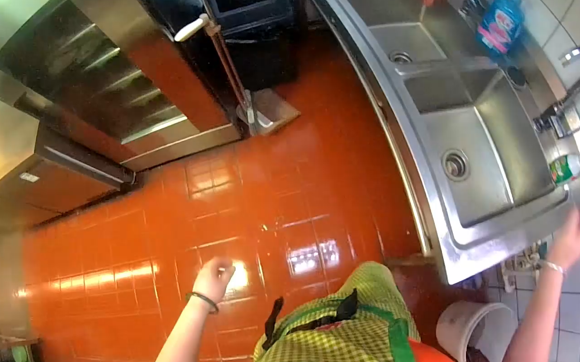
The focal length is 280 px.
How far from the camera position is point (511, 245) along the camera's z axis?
20.16 inches

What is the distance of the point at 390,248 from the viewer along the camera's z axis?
3.976 ft

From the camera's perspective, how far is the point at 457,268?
0.496 m

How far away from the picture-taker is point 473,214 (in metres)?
0.787

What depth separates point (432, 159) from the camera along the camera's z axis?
582mm

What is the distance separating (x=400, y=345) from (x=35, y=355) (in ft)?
7.564

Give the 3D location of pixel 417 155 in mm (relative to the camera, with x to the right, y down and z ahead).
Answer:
(289, -64, 581)

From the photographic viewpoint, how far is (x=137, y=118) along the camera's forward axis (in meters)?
1.004

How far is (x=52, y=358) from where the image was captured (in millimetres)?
1086

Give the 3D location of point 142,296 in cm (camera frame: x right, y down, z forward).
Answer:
(-81.5, 63.6, 129.3)

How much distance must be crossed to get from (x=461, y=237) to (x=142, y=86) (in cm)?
110.5

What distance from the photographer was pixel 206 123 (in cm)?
125.9

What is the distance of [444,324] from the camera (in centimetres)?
101.4

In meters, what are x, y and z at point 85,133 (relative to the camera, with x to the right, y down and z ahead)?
(-0.876, -0.242, 0.963)
